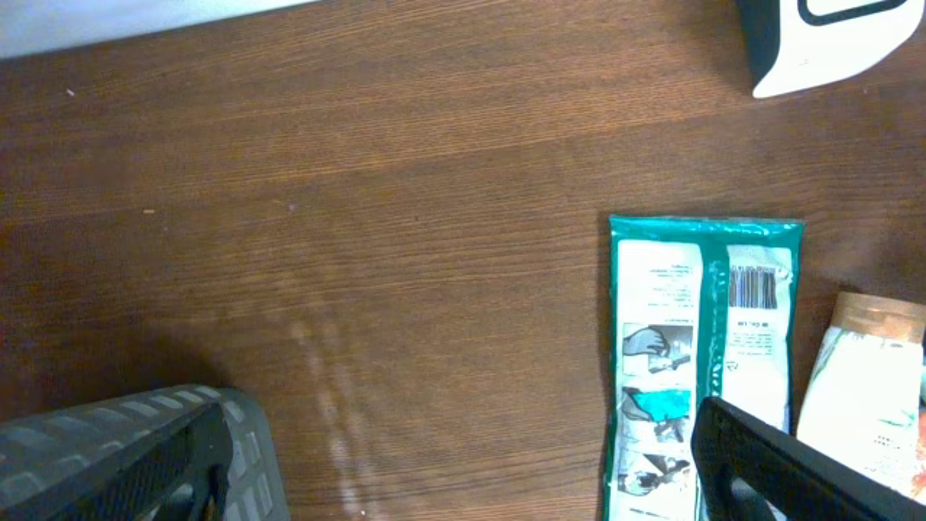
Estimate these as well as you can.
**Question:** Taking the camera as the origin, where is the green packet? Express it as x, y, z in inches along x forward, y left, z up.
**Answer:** 13.6, -7.0, -0.3

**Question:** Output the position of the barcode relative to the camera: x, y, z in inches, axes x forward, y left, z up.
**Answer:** 13.6, -8.3, -0.5

